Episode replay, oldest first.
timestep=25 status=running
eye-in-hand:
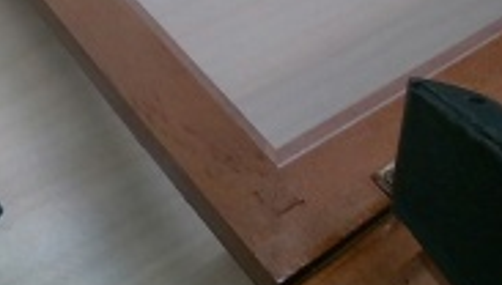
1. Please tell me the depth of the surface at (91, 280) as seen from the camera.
Estimated at 5.8 inches.
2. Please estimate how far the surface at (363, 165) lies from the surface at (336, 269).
Somewhere around 0.9 inches.
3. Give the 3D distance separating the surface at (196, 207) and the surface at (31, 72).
Around 3.1 inches.
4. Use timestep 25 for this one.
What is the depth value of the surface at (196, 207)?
I'd say 4.6 inches.
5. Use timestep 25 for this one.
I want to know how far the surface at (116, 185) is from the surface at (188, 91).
Roughly 2.1 inches.
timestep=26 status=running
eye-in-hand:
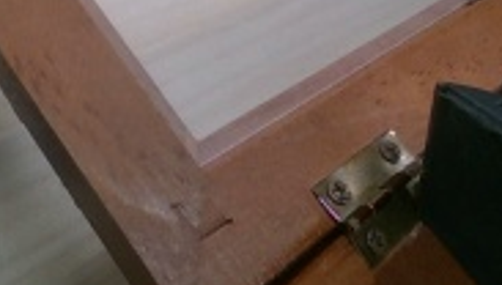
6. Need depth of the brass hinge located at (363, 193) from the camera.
3.7 inches, roughly.
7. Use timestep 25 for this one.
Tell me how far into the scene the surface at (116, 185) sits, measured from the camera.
That's 6.3 inches.
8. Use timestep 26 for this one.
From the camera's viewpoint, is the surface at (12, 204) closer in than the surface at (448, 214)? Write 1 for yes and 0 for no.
0
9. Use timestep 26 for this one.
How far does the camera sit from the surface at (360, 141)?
Approximately 4.2 inches.
